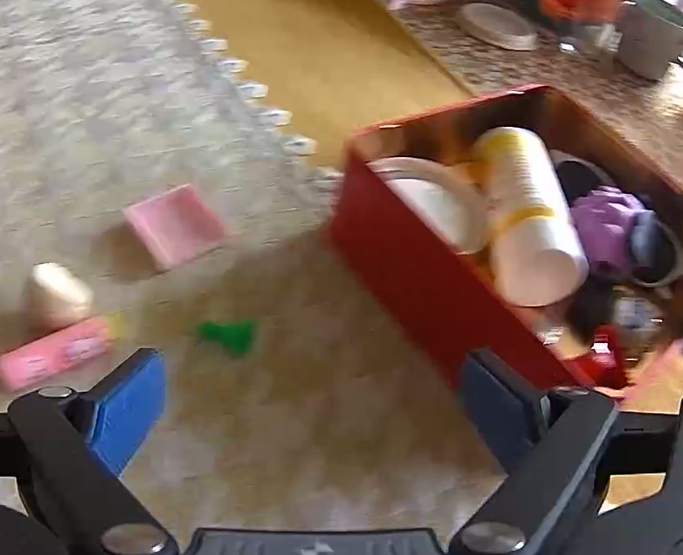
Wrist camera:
**Question:** camera distance: the spot at pixel [549, 442] less than the spot at pixel [109, 16]? True or false?
**Answer:** true

**Question:** What's the 3D distance the spot at pixel [15, 27] to the spot at pixel [47, 230]?
**Answer:** The spot at pixel [15, 27] and the spot at pixel [47, 230] sit about 245 millimeters from each other.

**Question:** What's the distance to the spot at pixel [15, 27] from the camera position?
**Answer:** The spot at pixel [15, 27] lies at roughly 423 millimeters from the camera.

**Question:** i need the depth for the spot at pixel [556, 51]
**Answer:** From the viewpoint of this photo, the spot at pixel [556, 51] is 565 millimeters away.

**Question:** Estimate the camera's range to the spot at pixel [127, 310].
**Answer:** The photo places the spot at pixel [127, 310] at a depth of 278 millimeters.

**Question:** If I'm looking through this camera, how far away is the spot at pixel [47, 230]?
**Answer:** The spot at pixel [47, 230] sits 299 millimeters from the camera.

